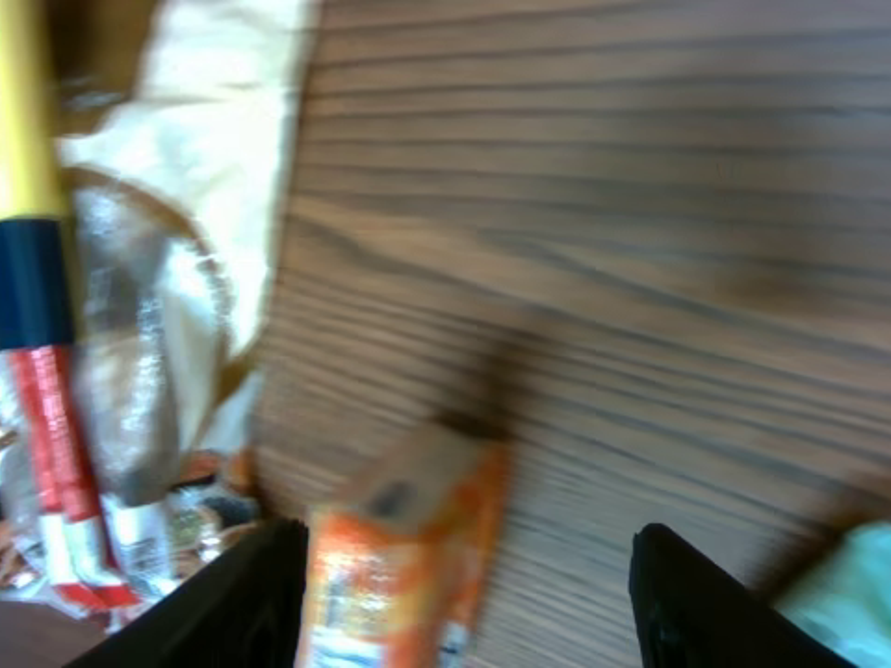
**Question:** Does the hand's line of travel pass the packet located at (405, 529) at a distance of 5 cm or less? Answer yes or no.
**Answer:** yes

